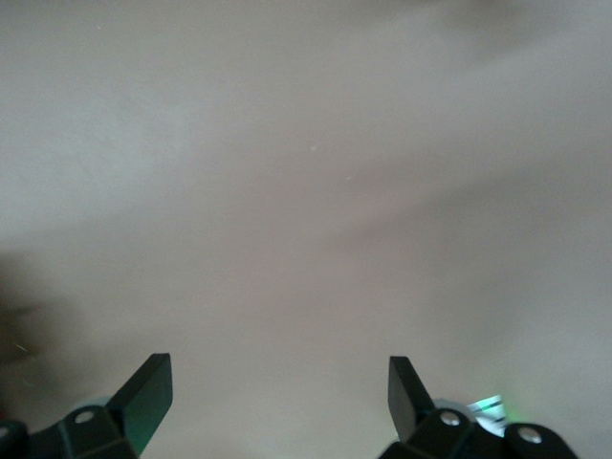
distance camera to the point at (288, 307): 59.4cm
Distance (the point at (60, 431), the point at (364, 291)): 52.2cm
depth of the point at (596, 255): 60.6cm
the point at (6, 166) camera range: 51.3cm
depth to the point at (217, 294): 58.1cm
closest between the point at (364, 291) and the point at (60, 431): the point at (60, 431)
the point at (596, 255) to the point at (120, 166) dist: 76.0cm
